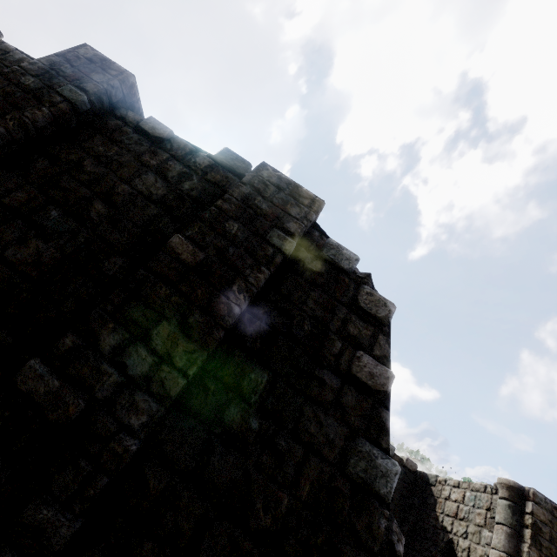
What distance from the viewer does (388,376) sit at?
3.75 meters

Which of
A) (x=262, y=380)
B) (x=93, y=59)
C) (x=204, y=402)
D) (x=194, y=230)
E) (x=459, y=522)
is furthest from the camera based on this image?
(x=459, y=522)

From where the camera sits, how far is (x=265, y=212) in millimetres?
4203

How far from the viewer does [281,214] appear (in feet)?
13.9

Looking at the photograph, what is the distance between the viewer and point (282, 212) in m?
4.27

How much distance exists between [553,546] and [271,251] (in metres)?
10.7

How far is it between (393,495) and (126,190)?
47.0 ft

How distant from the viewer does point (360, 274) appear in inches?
176

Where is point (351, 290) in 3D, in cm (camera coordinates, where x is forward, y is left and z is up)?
(435, -113, -18)

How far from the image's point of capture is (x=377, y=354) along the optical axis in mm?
3938

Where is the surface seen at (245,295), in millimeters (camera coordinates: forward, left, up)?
(3516, 412, -214)

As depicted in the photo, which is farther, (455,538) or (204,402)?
(455,538)

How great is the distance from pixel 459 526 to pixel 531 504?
9.30 ft

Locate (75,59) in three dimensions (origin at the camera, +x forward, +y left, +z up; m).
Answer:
(5.01, 3.66, 3.94)

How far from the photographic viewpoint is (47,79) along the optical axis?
182 inches

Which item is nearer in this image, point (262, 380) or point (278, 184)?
point (262, 380)

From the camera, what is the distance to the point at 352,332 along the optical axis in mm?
4020

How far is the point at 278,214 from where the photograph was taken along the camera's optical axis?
4.24m

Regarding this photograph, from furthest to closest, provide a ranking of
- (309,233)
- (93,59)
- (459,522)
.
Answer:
1. (459,522)
2. (93,59)
3. (309,233)

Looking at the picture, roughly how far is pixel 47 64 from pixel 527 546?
14902mm

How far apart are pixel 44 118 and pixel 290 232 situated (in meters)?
4.19

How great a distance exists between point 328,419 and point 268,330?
1.32m

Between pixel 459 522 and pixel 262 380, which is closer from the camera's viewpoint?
pixel 262 380
